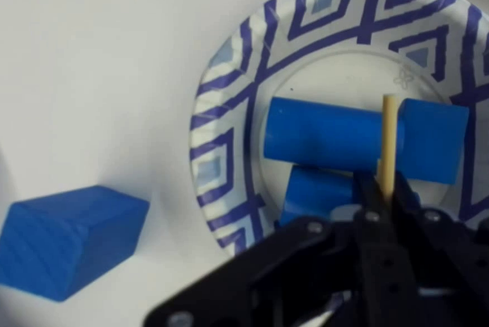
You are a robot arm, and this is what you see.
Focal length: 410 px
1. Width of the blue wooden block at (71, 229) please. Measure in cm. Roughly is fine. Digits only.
5
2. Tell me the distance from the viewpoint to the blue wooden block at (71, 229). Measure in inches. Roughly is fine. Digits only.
6
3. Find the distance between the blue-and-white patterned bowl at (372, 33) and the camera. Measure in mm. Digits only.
190
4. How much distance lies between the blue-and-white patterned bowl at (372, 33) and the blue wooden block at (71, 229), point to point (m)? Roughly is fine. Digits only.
0.15
